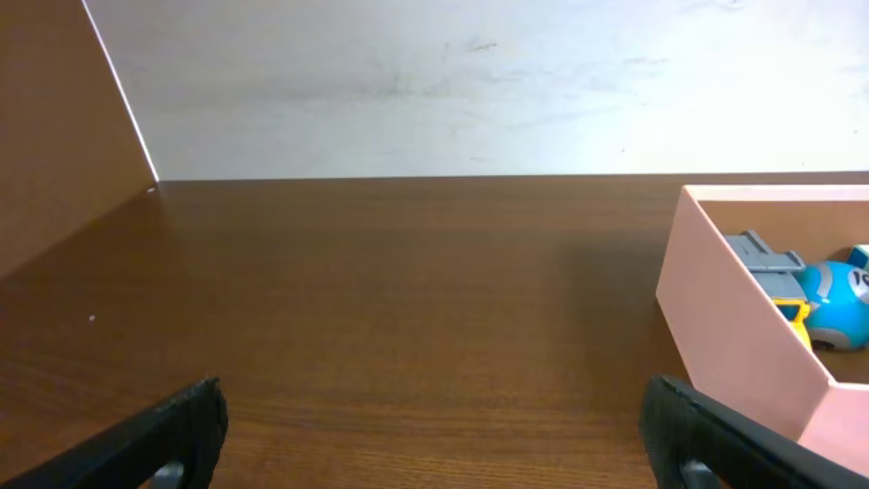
[request] depth of the container at <735, 326>
Use centimetres. Tell me briefly.
[reply] Close to 23.5 cm.
[request] Give me the side offset to the container at <735, 326>, measured from the fingertips. Use centimetres. Tell me briefly.
[reply] Approximately 16.2 cm to the right.
